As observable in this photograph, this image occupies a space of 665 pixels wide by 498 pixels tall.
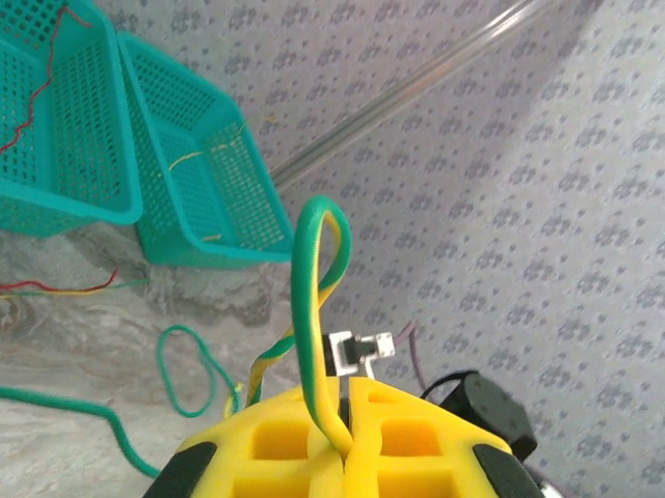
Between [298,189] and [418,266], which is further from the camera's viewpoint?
[298,189]

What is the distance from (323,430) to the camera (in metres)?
0.06

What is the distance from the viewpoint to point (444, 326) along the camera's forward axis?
793 mm

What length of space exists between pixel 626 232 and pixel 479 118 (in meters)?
0.34

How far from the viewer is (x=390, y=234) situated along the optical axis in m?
0.88

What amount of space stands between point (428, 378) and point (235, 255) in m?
0.47

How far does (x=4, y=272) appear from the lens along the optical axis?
1.236 feet

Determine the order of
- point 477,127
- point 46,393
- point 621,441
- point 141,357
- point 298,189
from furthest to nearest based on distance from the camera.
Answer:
point 298,189 > point 477,127 > point 621,441 > point 141,357 > point 46,393

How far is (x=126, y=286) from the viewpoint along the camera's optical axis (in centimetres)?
48.5

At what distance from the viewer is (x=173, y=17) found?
23.44 inches

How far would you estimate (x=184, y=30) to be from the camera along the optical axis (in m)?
0.62

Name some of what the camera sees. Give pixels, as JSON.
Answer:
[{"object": "green-and-yellow cable", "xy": [310, 260]}]

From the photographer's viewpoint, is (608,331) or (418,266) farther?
(418,266)

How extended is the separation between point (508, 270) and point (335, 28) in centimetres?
53.9

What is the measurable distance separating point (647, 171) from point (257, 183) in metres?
0.67

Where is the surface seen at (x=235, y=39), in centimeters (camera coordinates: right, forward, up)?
(-16.8, 66.6, 34.6)

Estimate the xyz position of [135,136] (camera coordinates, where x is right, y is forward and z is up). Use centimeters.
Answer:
(-25.4, 50.9, 14.3)

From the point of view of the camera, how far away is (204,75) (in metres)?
0.70
